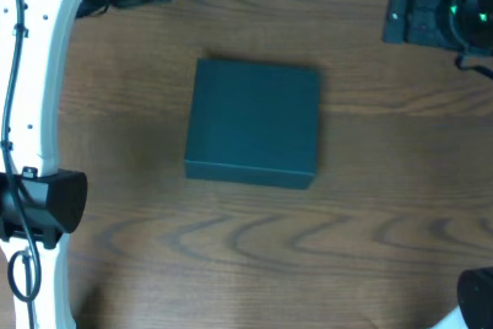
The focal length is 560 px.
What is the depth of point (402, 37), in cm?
56.1
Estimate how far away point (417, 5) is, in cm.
52.9
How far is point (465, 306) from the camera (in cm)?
50.5
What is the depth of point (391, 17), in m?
0.55
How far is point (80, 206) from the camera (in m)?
0.58
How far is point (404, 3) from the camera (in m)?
0.55
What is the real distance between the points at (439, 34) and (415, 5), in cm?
3.7
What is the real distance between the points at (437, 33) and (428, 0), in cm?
3.2
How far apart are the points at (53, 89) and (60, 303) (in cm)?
27.7
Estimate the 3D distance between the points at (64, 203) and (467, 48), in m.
0.41
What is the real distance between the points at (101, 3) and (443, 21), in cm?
37.1
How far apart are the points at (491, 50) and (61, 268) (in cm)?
50.5
